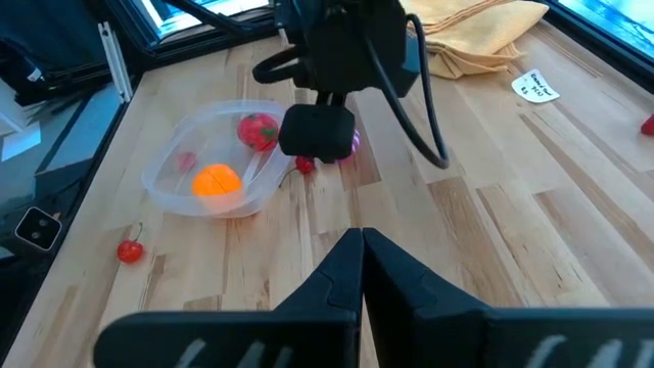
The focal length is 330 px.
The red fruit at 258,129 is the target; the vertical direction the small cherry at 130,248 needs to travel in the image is up.
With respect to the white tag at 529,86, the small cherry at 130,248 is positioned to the left in the frame.
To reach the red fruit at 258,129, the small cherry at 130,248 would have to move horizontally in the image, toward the right.
